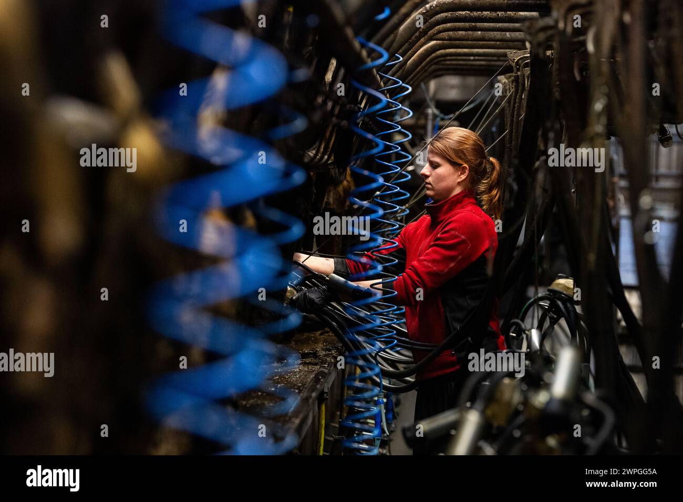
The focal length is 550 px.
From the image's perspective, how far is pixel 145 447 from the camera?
143cm

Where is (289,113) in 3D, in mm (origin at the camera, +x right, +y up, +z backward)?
(-192, 510, -2029)

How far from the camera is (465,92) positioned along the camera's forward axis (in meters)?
9.68

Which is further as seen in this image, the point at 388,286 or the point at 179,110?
the point at 388,286

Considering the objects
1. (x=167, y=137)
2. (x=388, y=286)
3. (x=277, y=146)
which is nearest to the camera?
(x=167, y=137)

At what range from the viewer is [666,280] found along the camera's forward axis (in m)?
1.72

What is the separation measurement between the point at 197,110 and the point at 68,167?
1.25 feet

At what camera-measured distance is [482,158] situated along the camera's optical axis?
3264 mm

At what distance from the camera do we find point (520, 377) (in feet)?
8.12

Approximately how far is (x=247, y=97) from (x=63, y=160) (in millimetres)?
629

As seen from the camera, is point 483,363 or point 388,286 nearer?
point 483,363

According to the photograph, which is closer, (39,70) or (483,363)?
(39,70)

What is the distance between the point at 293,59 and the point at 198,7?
2.31ft

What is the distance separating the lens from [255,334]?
2.56m

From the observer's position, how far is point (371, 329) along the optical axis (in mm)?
3789

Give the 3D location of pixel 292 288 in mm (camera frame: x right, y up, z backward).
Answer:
(-295, -225, -3316)

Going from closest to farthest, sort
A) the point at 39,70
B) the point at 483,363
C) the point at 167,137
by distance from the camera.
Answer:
the point at 39,70 → the point at 167,137 → the point at 483,363

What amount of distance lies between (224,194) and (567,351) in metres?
1.04

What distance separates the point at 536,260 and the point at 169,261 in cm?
144

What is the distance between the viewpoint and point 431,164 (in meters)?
3.23

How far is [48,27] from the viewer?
3.73ft

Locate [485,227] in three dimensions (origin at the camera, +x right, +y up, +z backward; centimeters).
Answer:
(81, 13, -308)

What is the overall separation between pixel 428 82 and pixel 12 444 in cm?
889
